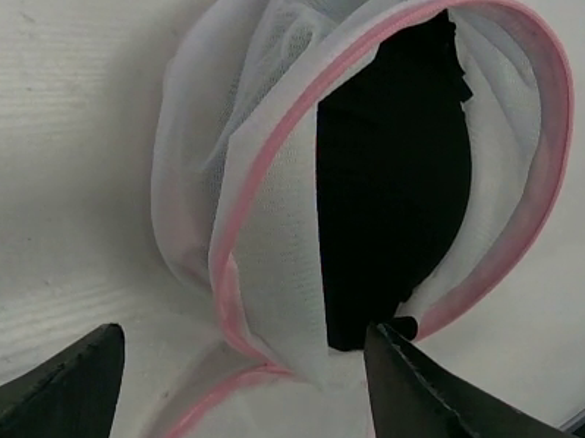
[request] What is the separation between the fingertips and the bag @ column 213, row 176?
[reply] 6.8 cm
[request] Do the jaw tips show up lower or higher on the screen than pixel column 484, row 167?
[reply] lower
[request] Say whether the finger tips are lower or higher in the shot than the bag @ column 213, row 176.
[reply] lower
